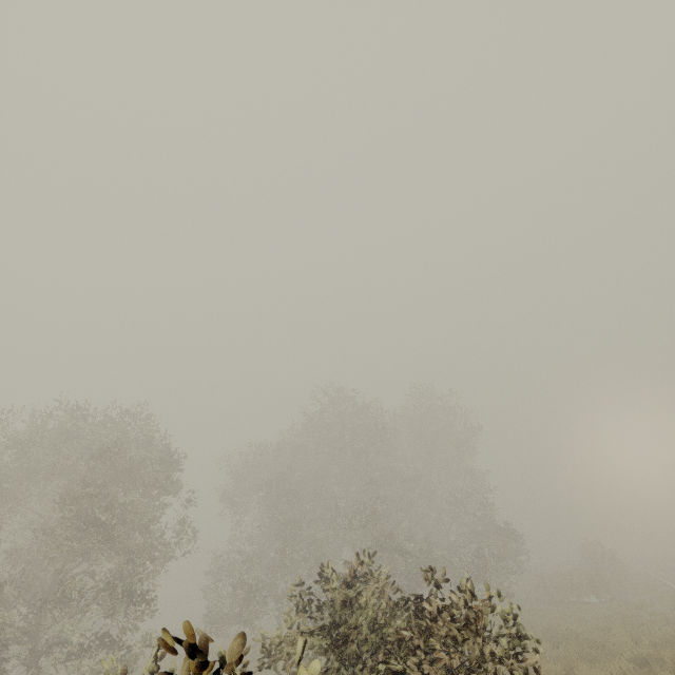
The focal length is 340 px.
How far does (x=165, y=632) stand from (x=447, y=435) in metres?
31.8

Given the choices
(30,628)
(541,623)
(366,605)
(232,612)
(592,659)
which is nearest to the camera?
(366,605)

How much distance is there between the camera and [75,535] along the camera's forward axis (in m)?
12.5

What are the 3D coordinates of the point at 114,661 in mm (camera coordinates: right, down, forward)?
(-2609, 3793, 3947)

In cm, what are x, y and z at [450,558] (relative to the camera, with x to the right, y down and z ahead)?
(934, 1821, 2781)

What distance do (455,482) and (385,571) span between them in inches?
1155

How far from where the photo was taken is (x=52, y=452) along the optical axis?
14859mm

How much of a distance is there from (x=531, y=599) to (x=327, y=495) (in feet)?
73.1

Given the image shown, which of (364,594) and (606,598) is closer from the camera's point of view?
(364,594)

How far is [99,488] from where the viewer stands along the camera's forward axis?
44.0 ft

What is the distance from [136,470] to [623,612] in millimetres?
25181

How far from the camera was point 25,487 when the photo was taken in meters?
15.6

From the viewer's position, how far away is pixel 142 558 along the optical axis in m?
13.3

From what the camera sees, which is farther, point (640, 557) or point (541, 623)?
point (640, 557)

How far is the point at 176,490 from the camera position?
1509 cm

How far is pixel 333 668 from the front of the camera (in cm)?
546

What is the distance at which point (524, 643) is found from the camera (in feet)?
15.7

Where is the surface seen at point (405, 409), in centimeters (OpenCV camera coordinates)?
(634, 673, 3145)

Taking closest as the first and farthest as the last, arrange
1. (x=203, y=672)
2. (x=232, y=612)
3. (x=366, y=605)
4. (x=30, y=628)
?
(x=203, y=672) < (x=366, y=605) < (x=30, y=628) < (x=232, y=612)

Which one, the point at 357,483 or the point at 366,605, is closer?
the point at 366,605

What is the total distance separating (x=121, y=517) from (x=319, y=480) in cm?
1537

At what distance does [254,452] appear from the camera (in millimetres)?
29734
